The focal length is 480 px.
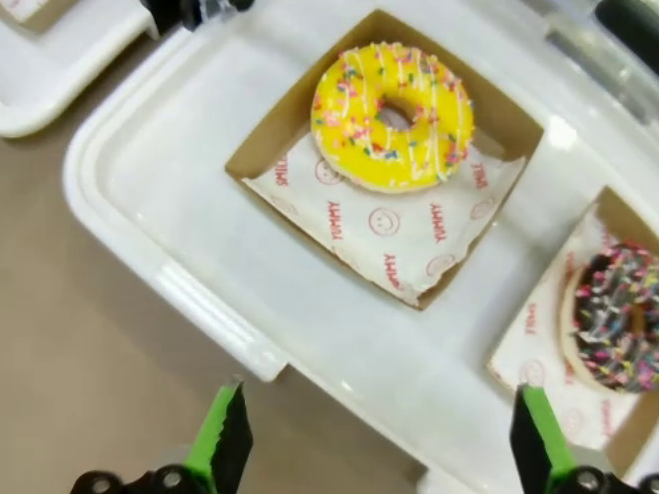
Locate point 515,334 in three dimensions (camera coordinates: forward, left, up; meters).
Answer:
(0.272, -0.112, -0.053)

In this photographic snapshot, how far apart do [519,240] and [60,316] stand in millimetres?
284

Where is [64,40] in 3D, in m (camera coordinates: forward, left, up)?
(0.277, 0.184, 0.142)

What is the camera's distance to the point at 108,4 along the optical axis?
28.1cm

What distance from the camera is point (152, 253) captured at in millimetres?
249

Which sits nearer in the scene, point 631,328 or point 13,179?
point 631,328

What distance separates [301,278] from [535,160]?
0.169 meters

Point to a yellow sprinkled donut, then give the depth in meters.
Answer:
(393, 117), 0.281 meters

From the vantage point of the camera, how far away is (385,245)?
269mm

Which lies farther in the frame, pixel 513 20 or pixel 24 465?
pixel 513 20

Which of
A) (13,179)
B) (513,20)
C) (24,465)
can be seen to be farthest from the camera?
(513,20)

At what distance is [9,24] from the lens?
0.924ft

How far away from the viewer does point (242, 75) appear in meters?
0.284

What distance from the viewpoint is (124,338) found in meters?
0.260

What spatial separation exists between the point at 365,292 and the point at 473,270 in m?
0.065

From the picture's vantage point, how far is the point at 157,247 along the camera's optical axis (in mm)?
251

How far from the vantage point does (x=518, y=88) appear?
0.992 feet

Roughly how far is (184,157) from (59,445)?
0.626ft
